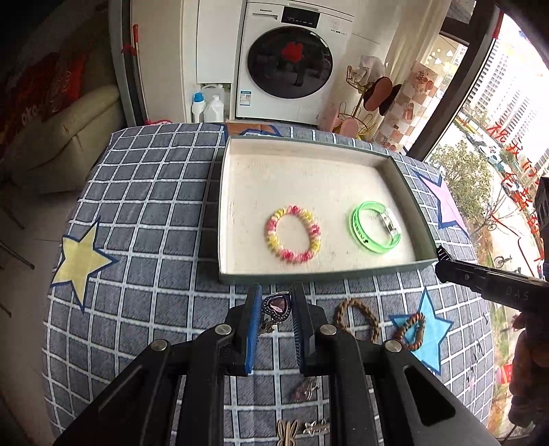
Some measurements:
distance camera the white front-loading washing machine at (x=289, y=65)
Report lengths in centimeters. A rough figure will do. 94
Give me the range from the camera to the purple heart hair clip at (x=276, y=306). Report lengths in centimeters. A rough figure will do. 13
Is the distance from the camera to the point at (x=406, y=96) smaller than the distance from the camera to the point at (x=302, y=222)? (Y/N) N.
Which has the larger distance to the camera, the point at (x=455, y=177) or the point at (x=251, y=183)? point at (x=455, y=177)
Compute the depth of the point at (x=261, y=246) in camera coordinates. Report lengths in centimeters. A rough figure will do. 24
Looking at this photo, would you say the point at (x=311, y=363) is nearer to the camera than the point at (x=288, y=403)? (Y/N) Y.
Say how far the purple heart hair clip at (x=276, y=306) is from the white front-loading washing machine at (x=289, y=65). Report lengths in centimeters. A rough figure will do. 131
